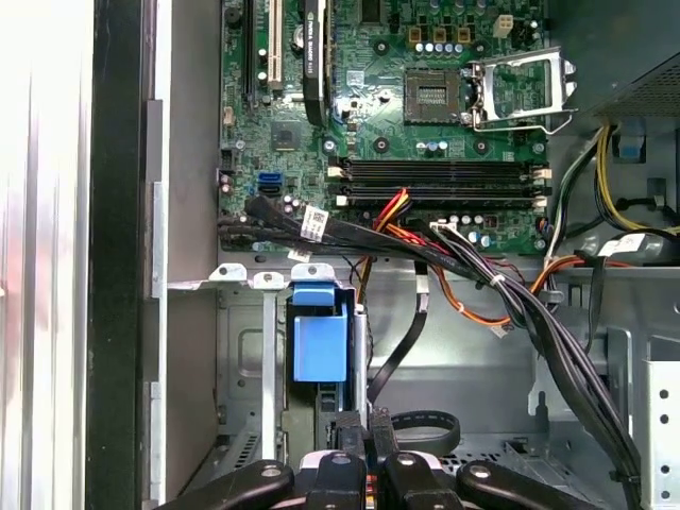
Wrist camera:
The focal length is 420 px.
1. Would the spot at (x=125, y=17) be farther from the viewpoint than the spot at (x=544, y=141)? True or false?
false
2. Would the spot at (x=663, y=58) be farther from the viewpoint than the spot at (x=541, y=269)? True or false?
false
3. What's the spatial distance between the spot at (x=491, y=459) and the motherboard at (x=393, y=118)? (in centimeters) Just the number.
26.1
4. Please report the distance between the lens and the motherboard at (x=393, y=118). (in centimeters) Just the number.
31.4
